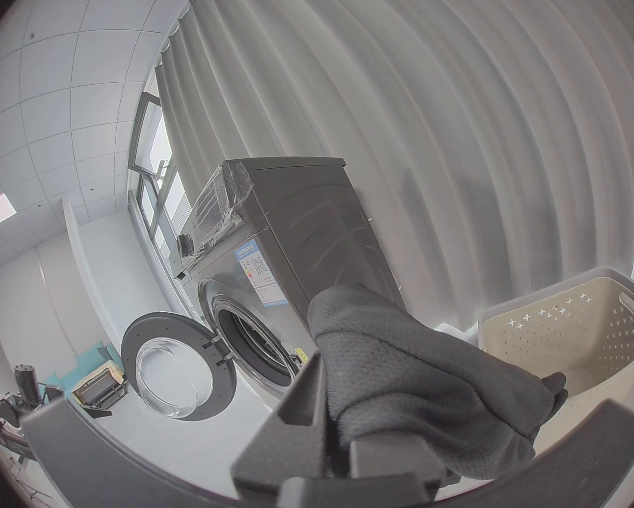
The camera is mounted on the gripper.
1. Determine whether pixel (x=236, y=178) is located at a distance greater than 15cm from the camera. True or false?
true
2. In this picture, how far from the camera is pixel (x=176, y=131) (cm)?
120.2
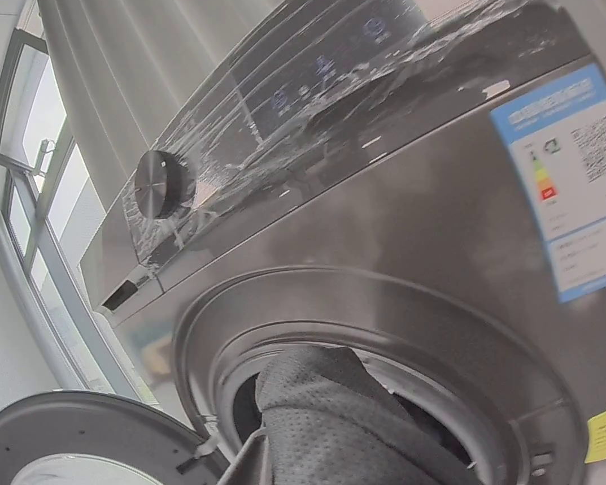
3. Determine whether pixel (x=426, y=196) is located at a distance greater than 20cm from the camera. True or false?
false
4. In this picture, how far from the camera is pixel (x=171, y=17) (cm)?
77.4
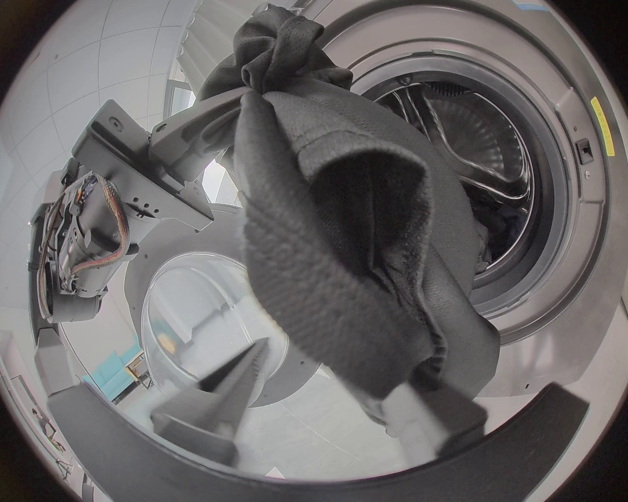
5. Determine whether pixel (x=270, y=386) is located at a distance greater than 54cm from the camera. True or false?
false
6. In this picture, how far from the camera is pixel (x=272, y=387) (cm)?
29.2
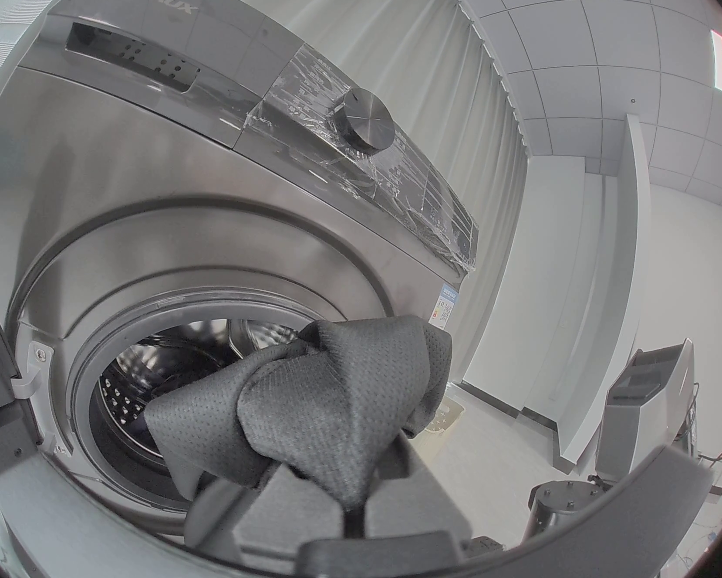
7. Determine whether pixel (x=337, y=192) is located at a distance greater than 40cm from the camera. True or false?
false
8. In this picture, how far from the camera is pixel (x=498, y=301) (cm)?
219.3
